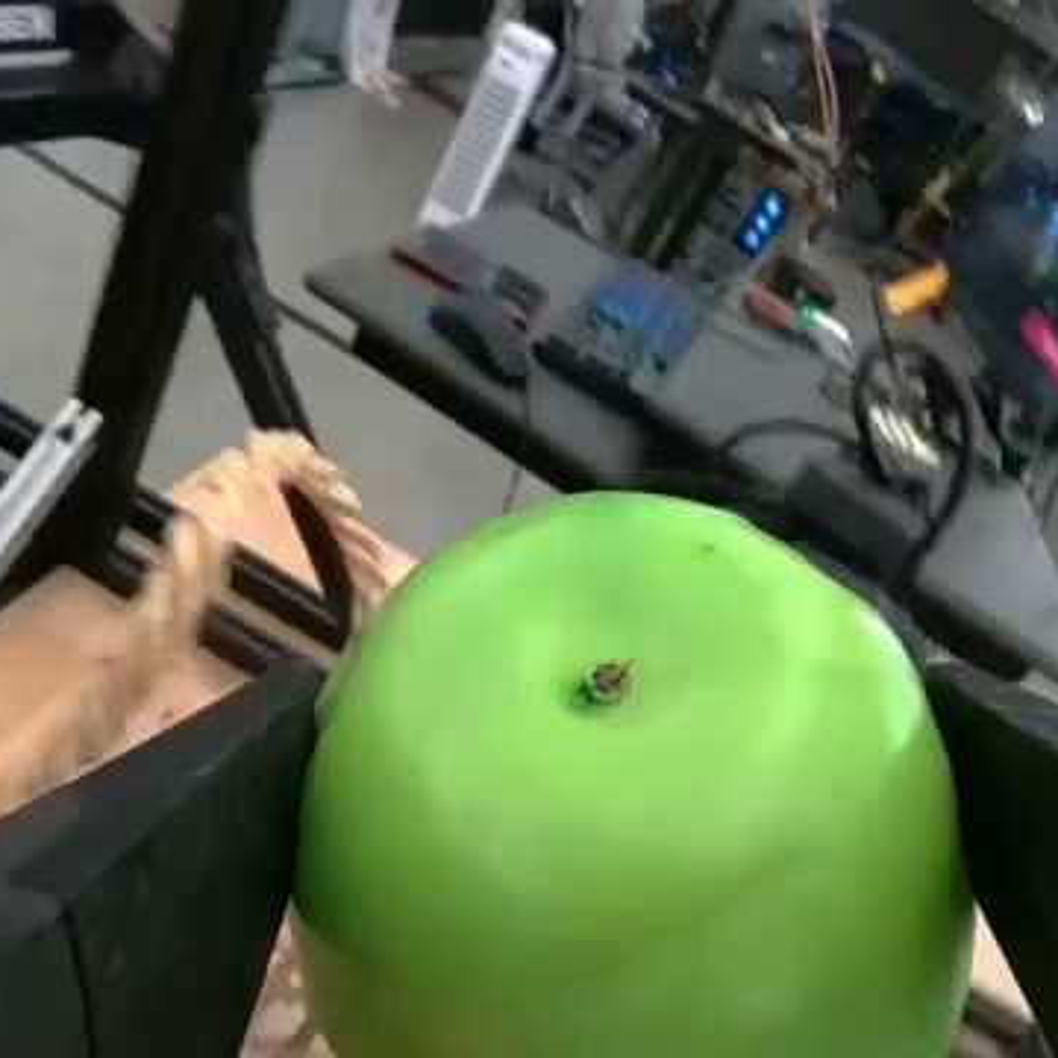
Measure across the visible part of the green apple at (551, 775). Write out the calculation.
Real size ≈ 6.0 cm
Edges: (310, 775), (947, 775)
Apparent size = 947 - 310 = 637 px
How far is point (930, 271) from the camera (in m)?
1.191
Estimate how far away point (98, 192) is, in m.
2.586
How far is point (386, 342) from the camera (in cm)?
85.0
